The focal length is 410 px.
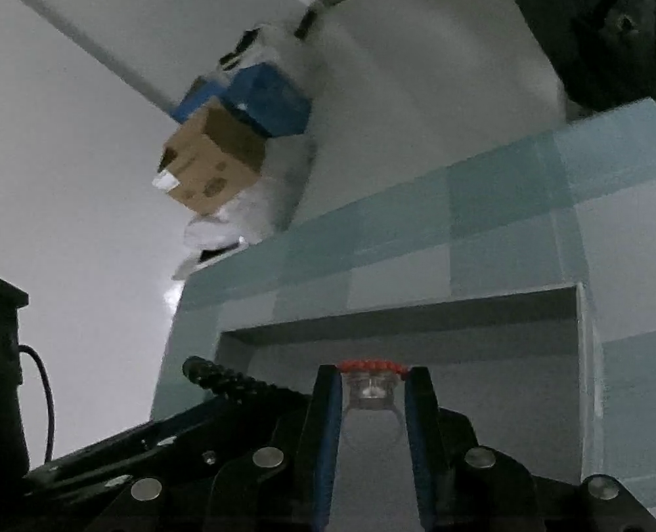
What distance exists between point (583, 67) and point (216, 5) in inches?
69.28

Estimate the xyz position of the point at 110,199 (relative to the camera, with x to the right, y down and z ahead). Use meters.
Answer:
(-0.641, -0.195, 1.055)

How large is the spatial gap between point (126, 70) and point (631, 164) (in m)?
1.45

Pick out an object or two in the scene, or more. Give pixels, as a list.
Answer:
- red-beaded bracelet (370,365)

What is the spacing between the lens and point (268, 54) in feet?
4.29

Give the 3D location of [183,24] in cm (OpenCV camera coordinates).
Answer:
(-61.7, -98.0, 137.1)

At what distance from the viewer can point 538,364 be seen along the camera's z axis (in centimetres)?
15.1

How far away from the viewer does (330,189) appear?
43.16 inches

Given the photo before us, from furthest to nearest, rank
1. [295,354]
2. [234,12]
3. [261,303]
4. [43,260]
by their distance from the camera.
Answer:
[234,12], [43,260], [261,303], [295,354]

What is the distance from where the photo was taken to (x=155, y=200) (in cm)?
117.0

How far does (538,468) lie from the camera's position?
0.427 feet

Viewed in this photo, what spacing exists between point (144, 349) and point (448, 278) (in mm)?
1063

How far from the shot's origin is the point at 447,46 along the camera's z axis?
1111 millimetres

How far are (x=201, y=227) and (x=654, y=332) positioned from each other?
1.20m

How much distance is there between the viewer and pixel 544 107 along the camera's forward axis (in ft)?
2.46

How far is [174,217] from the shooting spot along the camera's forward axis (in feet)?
3.98

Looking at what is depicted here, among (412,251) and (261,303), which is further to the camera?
(261,303)

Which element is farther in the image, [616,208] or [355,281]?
[355,281]
